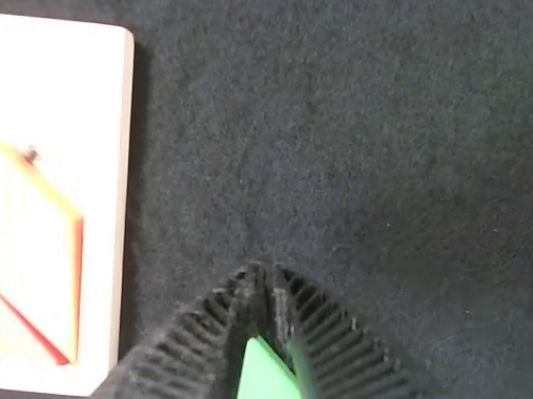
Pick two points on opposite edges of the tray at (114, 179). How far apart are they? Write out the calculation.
True span: about 12.2 cm
Opposite edges: (37, 391), (52, 19)
Span in pixels = sqrt((52 - 37)^2 + (391 - 19)^2) = 372 px
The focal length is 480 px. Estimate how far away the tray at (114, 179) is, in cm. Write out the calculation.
Distance = focal length * true span / span in pixels = 480 * 12.2 / 372 = 15.7 cm
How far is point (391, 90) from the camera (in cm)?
16.0
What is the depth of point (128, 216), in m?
0.162
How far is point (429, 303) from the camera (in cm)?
16.7
